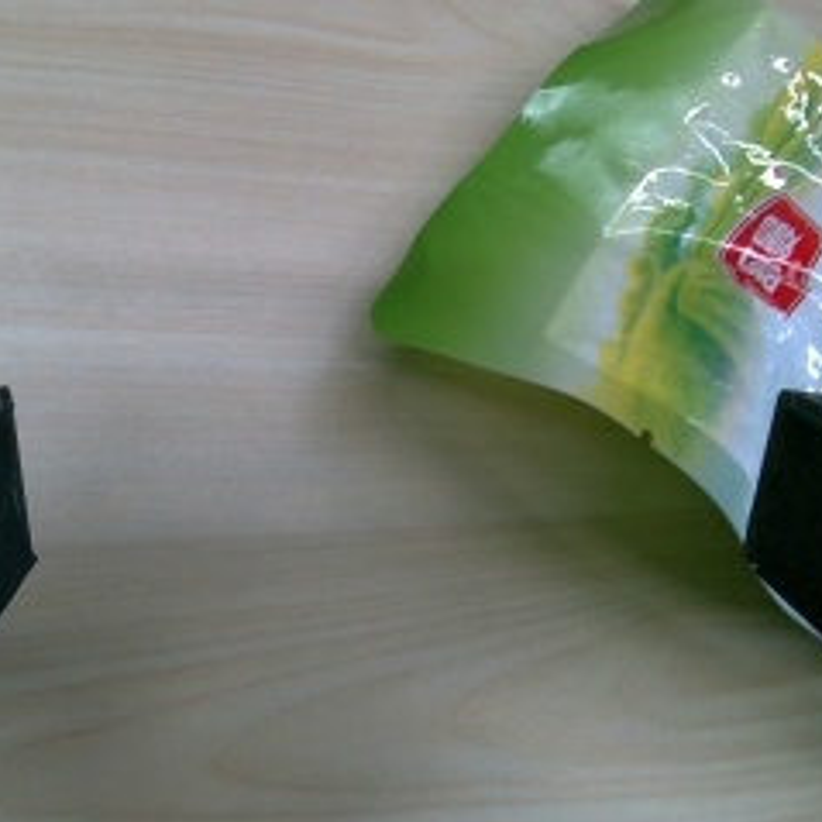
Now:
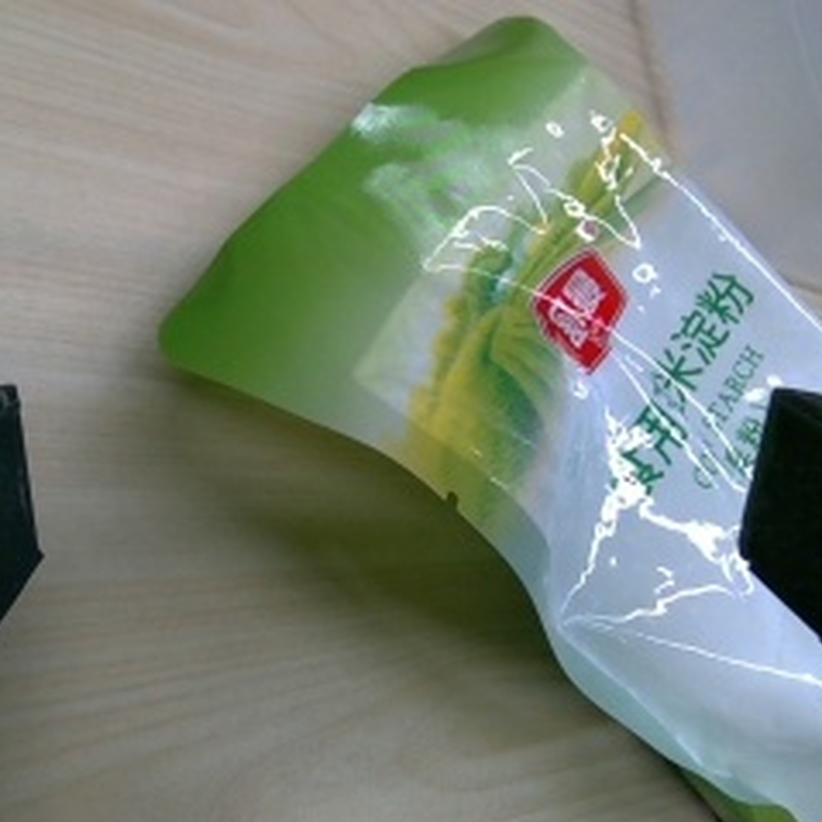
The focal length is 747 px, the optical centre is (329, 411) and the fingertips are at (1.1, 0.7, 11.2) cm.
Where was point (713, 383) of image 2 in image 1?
out of view
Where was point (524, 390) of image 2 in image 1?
[714, 337]
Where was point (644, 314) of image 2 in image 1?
out of view
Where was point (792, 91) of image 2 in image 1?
out of view
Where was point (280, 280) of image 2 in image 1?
[470, 261]
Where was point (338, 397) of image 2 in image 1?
[532, 354]
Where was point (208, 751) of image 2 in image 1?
[437, 676]
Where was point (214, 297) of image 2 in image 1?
[413, 283]
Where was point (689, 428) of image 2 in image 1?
out of view
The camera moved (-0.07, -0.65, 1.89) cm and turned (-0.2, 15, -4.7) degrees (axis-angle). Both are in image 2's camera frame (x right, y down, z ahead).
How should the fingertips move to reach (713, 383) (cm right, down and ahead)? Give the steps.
In image 1: out of view, so can't triangulate
Depth ≈ 17.3 cm
Right of the camera = (x - centre x) · depth / focal length = (713 - 329) · 17.3 / 747 = 8.9 cm
Down from the camera = (y - centre y) · depth / focal length = (383 - 411) · 17.3 / 747 = -0.6 cm
From the fingertips = (right, down, depth) - fingertips = (8.9, -0.6, 17.3) - (1.1, 0.7, 11.2) = (7.8, -1.3, 6.1) cm
If I closed now, would that point be between the fingertips? no
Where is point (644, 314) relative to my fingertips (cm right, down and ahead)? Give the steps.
In image 1: out of view, so can't triangulate
Depth ≈ 17.0 cm
Right of the camera = (x - centre x) · depth / focal length = (644 - 329) · 17.0 / 747 = 7.2 cm
Down from the camera = (y - centre y) · depth / focal length = (314 - 411) · 17.0 / 747 = -2.2 cm
From the fingertips = (right, down, depth) - fingertips = (7.2, -2.2, 17.0) - (1.1, 0.7, 11.2) = (6.1, -2.9, 5.8) cm
If I closed now, would that point be between the fingertips? no
